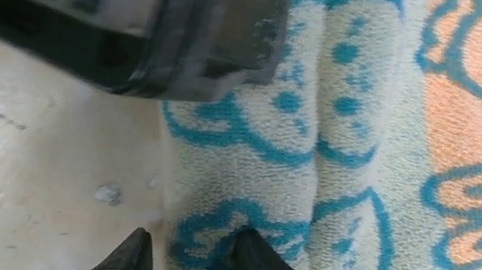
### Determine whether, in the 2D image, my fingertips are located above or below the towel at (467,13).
below

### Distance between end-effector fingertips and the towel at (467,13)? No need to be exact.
12 cm

